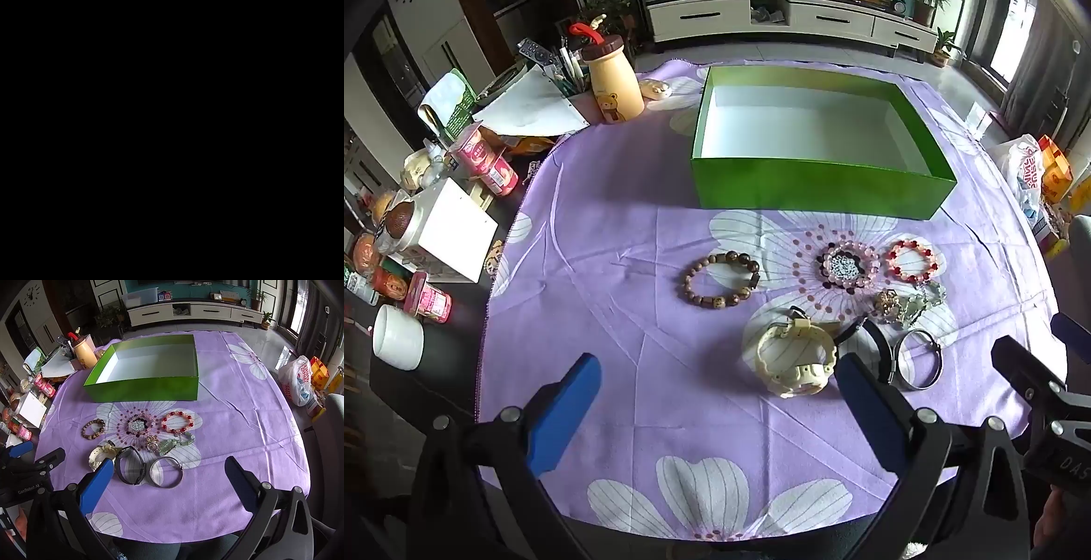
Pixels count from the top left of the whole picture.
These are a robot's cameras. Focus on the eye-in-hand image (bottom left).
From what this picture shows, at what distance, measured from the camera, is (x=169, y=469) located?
22.9 cm

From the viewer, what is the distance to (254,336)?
51.66 inches

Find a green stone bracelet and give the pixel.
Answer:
(178, 443)

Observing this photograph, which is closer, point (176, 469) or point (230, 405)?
point (176, 469)

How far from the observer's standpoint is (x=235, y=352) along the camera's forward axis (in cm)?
38.9

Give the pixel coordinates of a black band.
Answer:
[130,466]

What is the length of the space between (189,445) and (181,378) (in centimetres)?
12.7

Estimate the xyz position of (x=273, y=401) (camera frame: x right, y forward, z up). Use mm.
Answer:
(276, 273, 50)

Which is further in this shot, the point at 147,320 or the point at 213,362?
the point at 147,320

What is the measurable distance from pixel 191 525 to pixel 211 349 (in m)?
0.499

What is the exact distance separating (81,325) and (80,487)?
368.8 cm

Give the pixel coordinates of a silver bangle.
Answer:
[167,472]

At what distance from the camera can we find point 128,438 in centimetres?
26.8

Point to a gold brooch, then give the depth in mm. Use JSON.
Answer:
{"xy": [152, 444], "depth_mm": 245}

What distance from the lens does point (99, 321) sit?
131.2cm

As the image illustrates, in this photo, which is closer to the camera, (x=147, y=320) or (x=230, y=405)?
(x=230, y=405)

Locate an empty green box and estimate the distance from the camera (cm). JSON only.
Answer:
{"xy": [142, 390], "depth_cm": 27.7}

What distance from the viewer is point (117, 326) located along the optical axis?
4.217 feet

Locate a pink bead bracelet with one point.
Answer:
(138, 424)

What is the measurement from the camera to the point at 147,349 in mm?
390

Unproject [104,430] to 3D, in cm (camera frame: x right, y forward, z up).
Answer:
(-15.5, 28.4, -2.3)

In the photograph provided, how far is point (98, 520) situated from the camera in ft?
0.580

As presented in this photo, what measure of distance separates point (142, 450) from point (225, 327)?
79.21 inches
